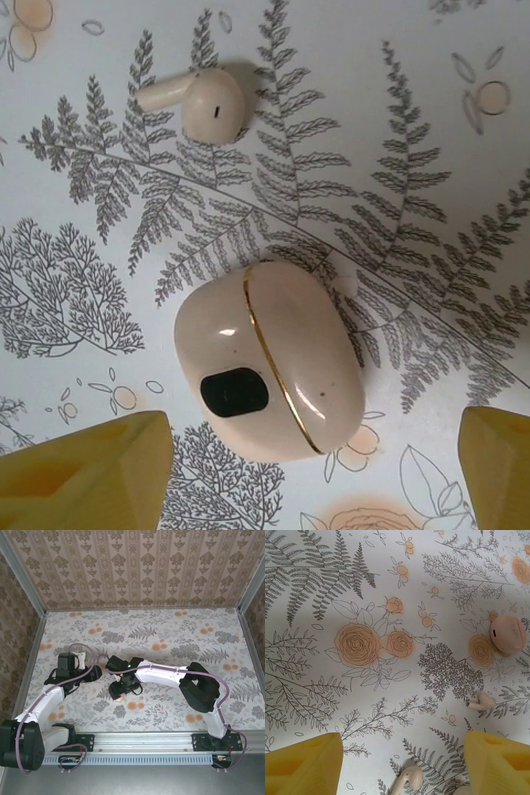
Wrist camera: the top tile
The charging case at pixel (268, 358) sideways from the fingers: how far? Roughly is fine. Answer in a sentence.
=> Measured sideways from the fingers, the position of the charging case at pixel (268, 358) is 0.01 meters to the left.
